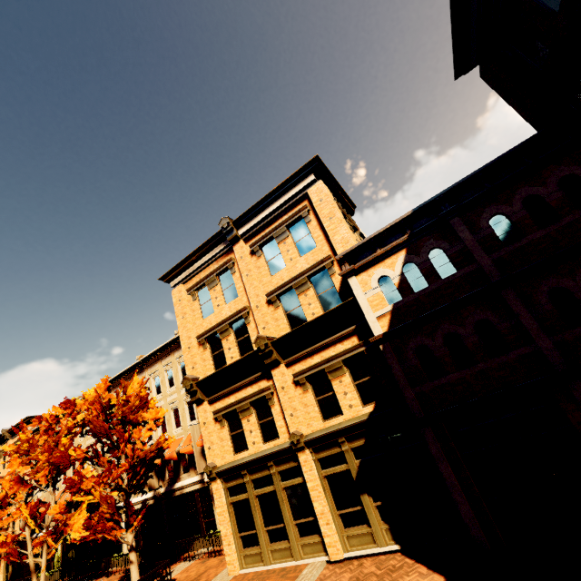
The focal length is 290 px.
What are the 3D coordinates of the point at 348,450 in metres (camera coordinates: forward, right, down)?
(10.78, 2.14, 5.95)

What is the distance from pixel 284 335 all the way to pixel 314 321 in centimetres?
149

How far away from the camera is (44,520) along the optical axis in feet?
92.0

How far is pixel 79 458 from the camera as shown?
1362cm

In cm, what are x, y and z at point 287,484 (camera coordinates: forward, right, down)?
(1178, -13, 786)

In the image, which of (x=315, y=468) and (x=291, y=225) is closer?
(x=315, y=468)

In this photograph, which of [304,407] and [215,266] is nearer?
[304,407]

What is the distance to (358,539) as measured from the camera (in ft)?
33.2

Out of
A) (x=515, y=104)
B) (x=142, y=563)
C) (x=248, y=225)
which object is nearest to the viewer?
(x=515, y=104)

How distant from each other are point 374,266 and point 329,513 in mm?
9261

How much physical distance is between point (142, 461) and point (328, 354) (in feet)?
35.9

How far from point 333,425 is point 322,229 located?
27.4 ft

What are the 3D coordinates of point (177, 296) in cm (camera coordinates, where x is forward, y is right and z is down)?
(1739, -677, 35)

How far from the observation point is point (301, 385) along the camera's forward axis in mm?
12375

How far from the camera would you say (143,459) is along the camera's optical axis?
47.8ft

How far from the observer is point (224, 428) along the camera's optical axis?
46.2 feet

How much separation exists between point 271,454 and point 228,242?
34.7 ft

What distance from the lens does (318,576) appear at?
9.82 meters

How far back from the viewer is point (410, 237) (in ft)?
34.4

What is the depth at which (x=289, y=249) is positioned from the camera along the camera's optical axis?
1423cm

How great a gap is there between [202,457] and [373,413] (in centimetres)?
1377

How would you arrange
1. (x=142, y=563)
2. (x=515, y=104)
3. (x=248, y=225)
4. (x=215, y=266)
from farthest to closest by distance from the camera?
(x=142, y=563), (x=215, y=266), (x=248, y=225), (x=515, y=104)
